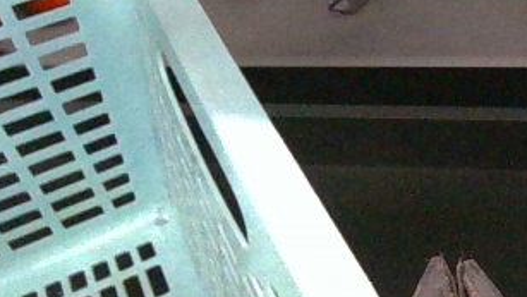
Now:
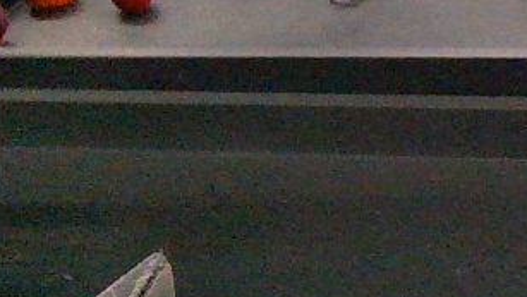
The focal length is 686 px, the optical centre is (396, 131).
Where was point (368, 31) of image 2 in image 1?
[367, 39]
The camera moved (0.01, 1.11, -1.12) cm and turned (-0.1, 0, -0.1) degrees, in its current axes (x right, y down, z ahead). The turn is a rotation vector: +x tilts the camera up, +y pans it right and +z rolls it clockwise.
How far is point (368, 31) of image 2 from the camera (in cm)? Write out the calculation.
Match in image 1: (367, 39)
Lens distortion: small
Without the rotation = (367, 39) rotated by (0.1, 0, 0.1) degrees = (367, 38)
Disparity in y = 38 - 31 = 7 px, too small to triangulate
Estimated depth ≈ 109.9 cm
